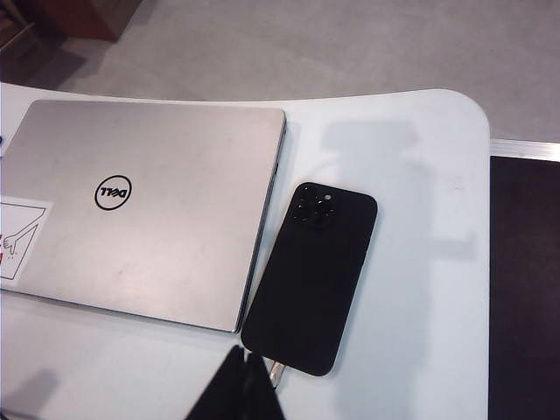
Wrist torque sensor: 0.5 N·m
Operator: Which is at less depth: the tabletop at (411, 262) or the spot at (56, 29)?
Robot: tabletop at (411, 262)
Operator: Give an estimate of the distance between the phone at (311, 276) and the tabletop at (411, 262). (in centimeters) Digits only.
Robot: 8.8
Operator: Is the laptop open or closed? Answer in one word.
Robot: Closed
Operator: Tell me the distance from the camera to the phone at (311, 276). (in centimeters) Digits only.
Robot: 33.9
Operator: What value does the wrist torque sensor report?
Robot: 0.5 N·m
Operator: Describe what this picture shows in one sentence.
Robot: A closed silver Dell laptop and a black phone with a plug in its end lie side by side on a white table, with a dark blurry shape at the bottom edge.
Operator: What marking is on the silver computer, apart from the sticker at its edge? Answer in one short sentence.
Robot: It has a round black Dell logo.
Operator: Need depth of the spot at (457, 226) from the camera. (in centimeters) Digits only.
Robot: 34.8
